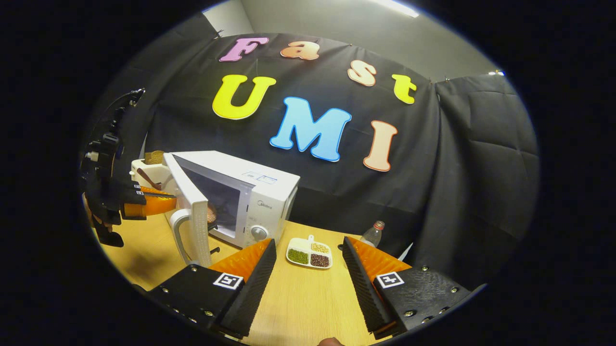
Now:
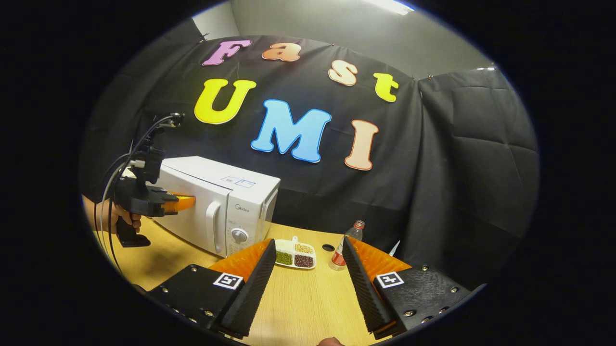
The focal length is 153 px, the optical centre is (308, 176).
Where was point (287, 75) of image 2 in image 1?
[306, 73]
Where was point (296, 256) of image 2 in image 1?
[312, 256]
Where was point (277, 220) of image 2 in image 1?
[294, 219]
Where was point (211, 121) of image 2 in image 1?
[230, 117]
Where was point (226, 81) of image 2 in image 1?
[245, 78]
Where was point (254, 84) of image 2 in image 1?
[274, 81]
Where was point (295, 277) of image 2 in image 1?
[310, 276]
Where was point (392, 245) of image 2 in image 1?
[405, 247]
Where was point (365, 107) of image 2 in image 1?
[384, 108]
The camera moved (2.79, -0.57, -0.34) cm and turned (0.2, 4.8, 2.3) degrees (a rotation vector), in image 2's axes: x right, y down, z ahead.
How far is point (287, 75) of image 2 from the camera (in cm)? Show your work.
Same point in image 1: (306, 73)
Lens distortion: too large to triangulate
Depth ≈ 68.4 cm
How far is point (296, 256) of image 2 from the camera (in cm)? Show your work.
Same point in image 1: (312, 256)
Lens distortion: too large to triangulate
Depth ≈ 41.6 cm
